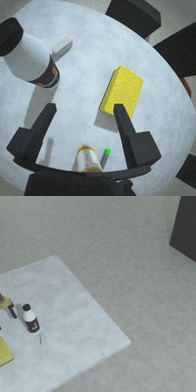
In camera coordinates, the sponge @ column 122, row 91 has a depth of 7.0 in.
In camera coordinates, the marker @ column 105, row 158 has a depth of 7.7 in.
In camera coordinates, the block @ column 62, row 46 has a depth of 6.5 in.
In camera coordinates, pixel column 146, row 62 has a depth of 9.7 in.
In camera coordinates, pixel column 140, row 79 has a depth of 7.5 in.
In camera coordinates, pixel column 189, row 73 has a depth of 40.2 in.
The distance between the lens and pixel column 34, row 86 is 6.7 in.
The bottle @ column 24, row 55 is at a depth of 2.0 in.
